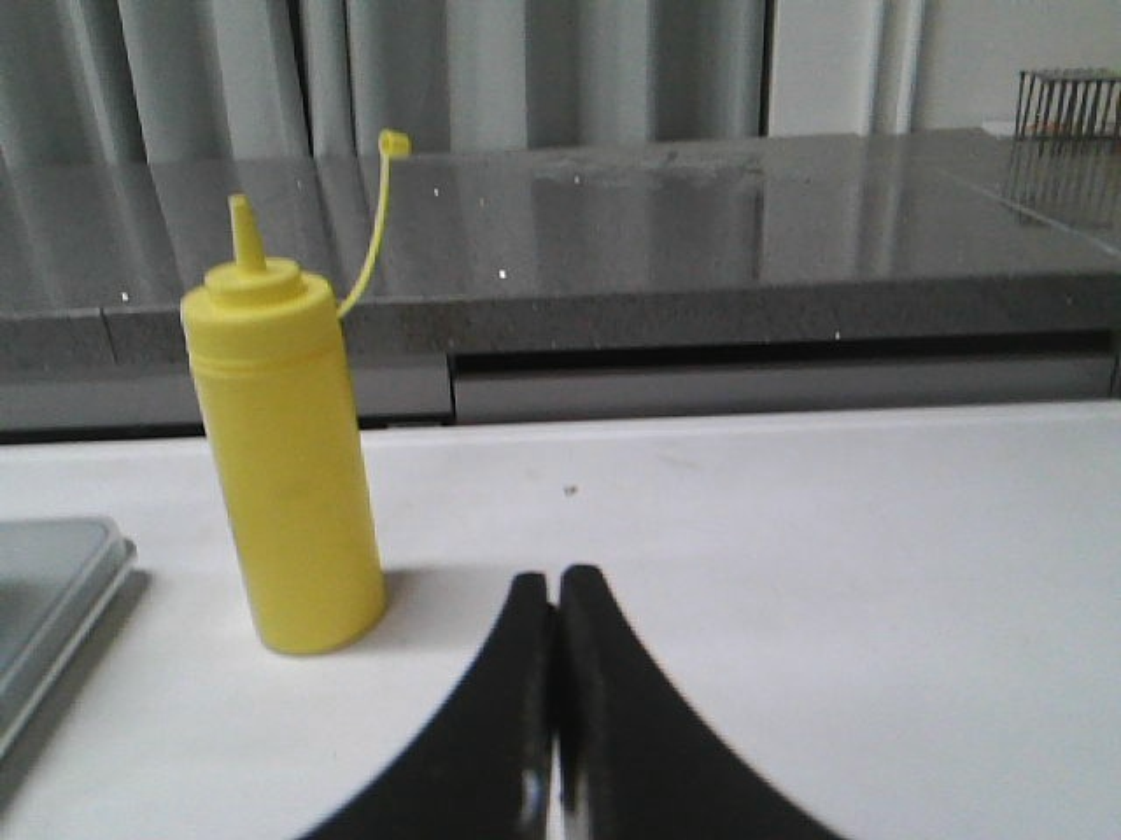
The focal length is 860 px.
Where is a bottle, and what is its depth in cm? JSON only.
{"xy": [270, 371], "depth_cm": 34.1}
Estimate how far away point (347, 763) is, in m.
0.35
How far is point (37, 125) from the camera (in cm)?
113.8
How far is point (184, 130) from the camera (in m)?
1.14
